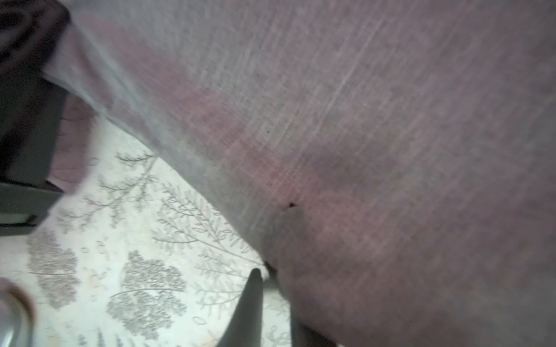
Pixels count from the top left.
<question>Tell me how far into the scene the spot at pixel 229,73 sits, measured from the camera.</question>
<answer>From where the picture was taken, the spot at pixel 229,73 is about 0.091 m away.</answer>
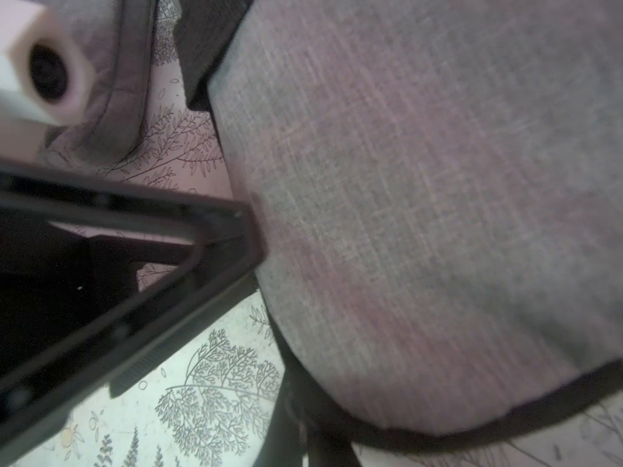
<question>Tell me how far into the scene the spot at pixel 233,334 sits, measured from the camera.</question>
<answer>From where the picture was taken, the spot at pixel 233,334 is about 0.133 m away.</answer>
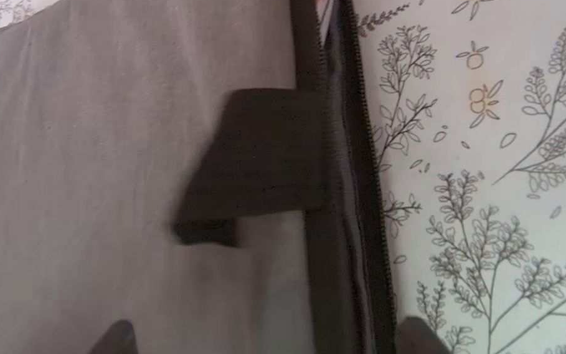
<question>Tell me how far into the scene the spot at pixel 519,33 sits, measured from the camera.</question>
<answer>From where the picture was taken, the spot at pixel 519,33 is about 0.158 m away.</answer>
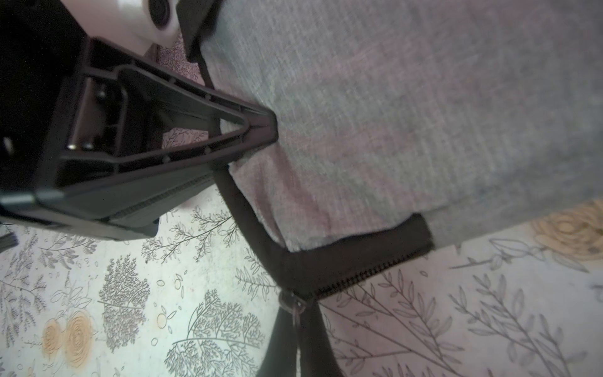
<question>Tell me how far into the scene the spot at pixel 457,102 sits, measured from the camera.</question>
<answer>From where the picture was taken, the spot at pixel 457,102 is about 0.066 m away.</answer>
